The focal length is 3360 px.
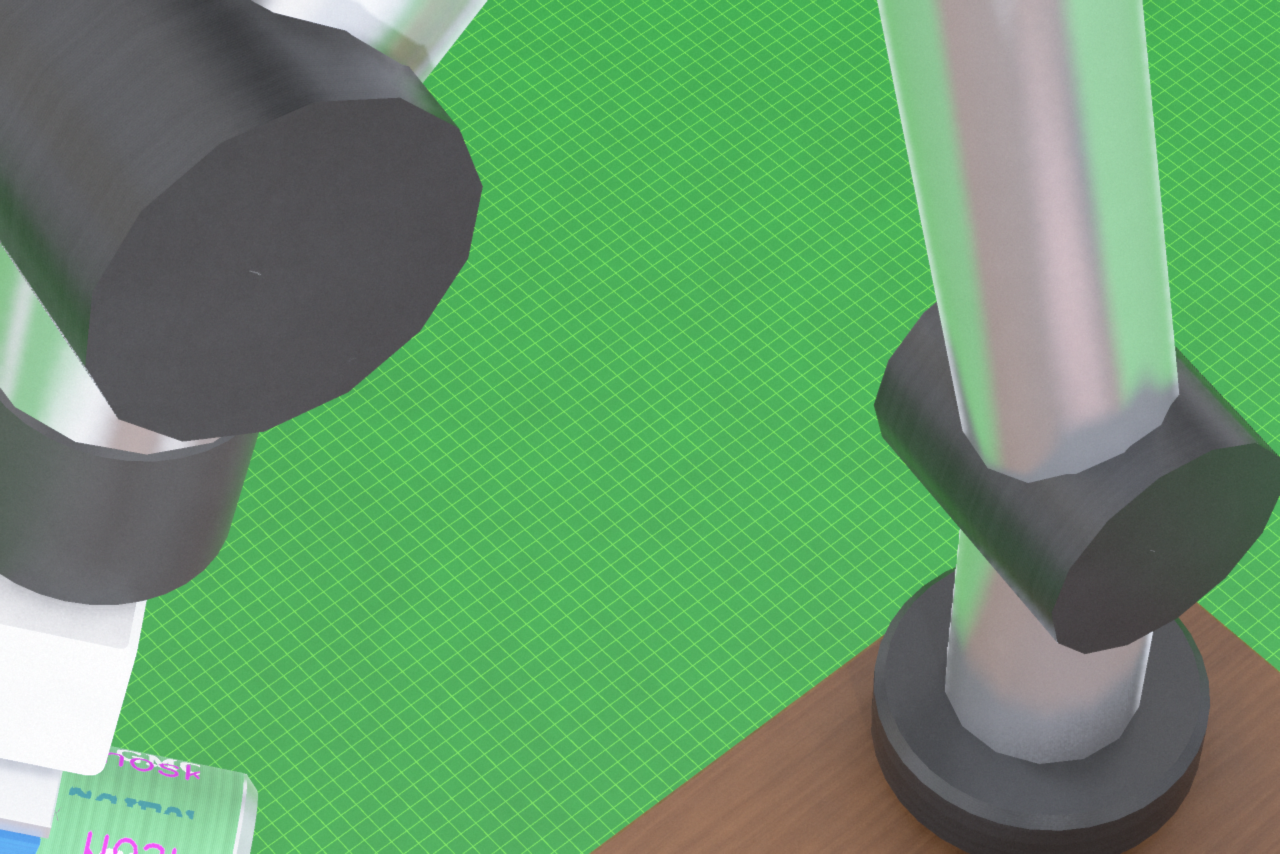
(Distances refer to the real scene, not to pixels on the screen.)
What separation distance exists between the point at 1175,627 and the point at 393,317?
1.922 feet

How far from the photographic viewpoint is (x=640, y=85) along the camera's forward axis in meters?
2.530

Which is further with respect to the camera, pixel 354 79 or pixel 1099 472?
pixel 1099 472

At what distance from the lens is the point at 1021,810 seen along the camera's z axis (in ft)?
3.972

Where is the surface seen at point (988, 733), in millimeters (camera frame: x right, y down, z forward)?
(127, 112, 1222)

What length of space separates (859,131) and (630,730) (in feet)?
1.821

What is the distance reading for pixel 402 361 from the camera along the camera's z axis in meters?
2.366

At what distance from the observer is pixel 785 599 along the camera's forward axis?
2234 millimetres

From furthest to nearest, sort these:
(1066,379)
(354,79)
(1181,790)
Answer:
(1181,790) > (1066,379) > (354,79)

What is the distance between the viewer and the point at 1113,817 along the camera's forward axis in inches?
47.72

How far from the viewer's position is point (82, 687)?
0.815 meters

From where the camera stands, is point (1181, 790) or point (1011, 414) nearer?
point (1011, 414)

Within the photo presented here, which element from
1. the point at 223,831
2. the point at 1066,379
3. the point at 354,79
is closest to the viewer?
the point at 354,79

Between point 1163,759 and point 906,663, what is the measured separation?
0.101 meters

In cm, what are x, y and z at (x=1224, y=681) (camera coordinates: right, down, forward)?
(22.4, 9.8, 128.6)

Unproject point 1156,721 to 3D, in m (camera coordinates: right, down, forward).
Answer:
(0.190, 0.108, 1.234)

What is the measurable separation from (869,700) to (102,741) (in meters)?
0.503

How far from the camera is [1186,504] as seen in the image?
109.1 centimetres

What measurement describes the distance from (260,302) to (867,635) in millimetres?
1529

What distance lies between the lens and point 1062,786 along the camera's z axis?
1217 millimetres

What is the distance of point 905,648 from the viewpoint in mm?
1255

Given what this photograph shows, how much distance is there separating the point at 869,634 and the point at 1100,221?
1.261 metres

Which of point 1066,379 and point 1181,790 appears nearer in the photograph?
point 1066,379
